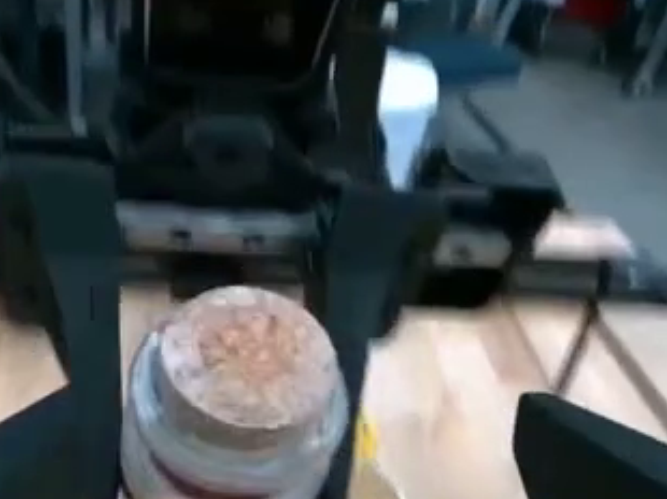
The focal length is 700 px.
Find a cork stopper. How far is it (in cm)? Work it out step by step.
Position in the image: (246, 351)
Edge pixels: (158, 367), (336, 367)
Size in pixels = 336 - 158 = 178 px
Real size: about 3.0 cm
Depth = focal length * real size / size in pixels = 700 * 3.0 / 178 = 11.8 cm
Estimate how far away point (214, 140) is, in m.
0.177
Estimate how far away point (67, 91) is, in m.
2.476
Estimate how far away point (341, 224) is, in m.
0.169
